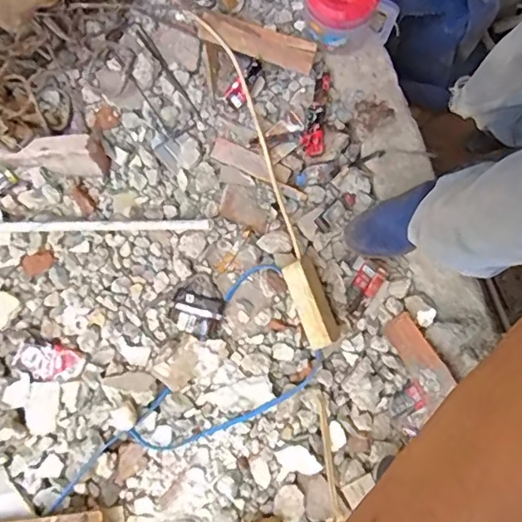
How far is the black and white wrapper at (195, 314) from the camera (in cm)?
99.4
